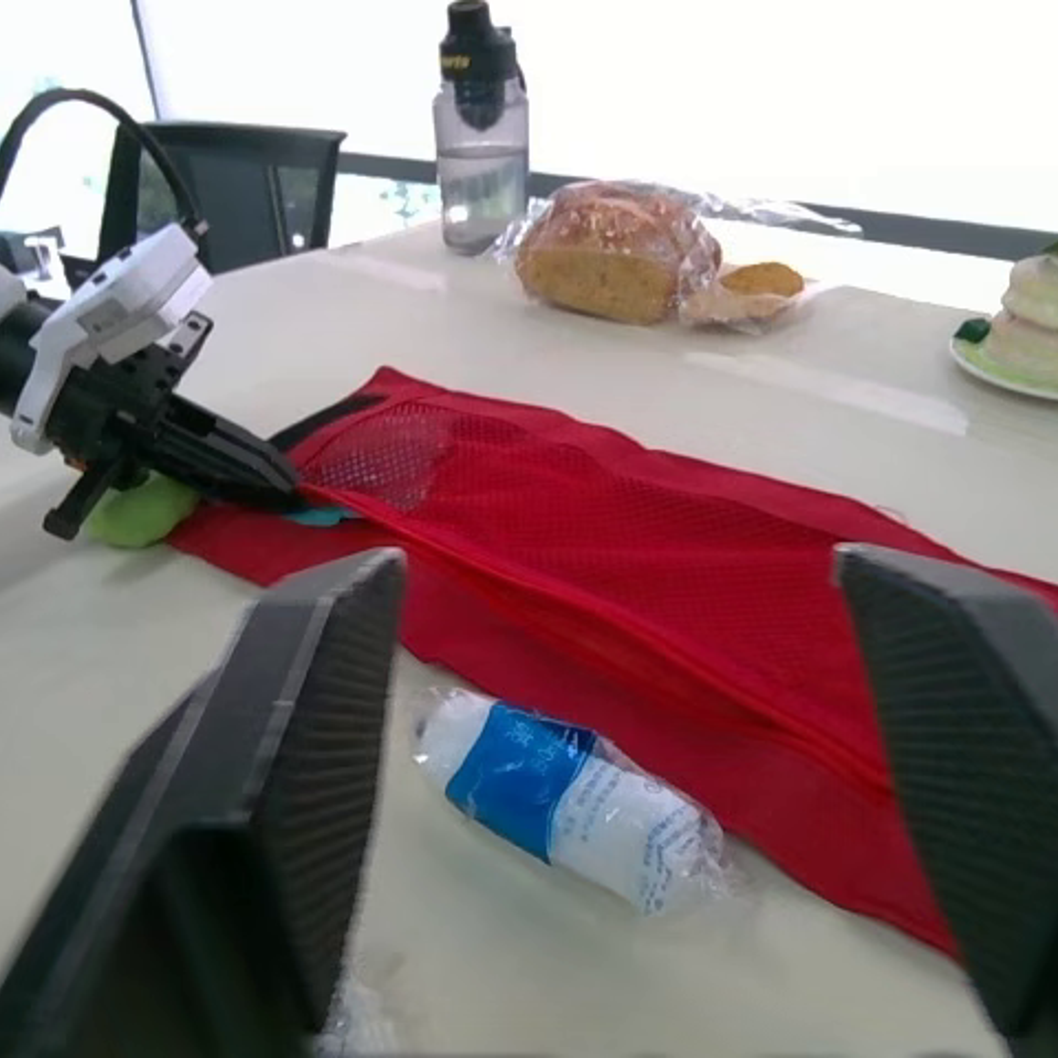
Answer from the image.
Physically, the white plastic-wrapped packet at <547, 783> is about 9.9 centimetres in length.
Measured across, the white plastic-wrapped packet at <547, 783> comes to 3.7 centimetres.
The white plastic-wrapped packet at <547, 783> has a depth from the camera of 23.6 centimetres.
